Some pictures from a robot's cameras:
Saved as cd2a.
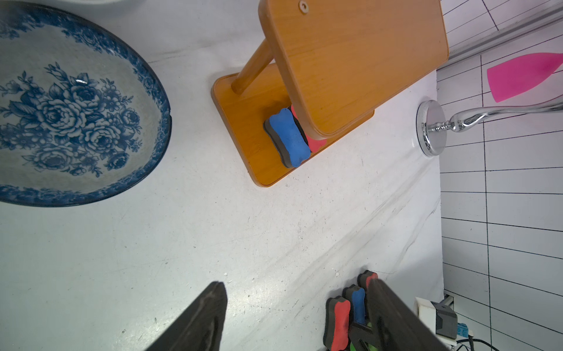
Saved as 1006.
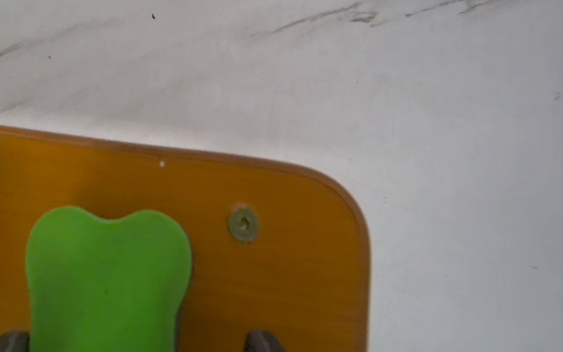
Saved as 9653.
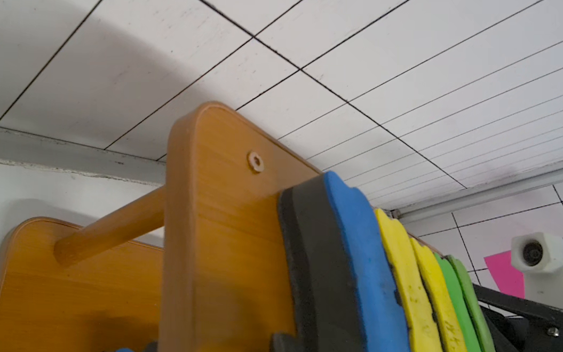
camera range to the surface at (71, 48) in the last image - 16.2cm
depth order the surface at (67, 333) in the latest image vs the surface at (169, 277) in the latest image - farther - the surface at (67, 333) in the latest image
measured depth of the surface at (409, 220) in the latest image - 88.7cm
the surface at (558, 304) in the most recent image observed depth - 30.3cm
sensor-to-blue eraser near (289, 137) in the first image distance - 25.7cm
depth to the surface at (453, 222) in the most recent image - 83.4cm
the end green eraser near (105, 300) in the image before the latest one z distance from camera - 9.0cm
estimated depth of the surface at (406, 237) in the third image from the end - 47.5cm
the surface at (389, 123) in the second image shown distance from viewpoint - 28.8cm
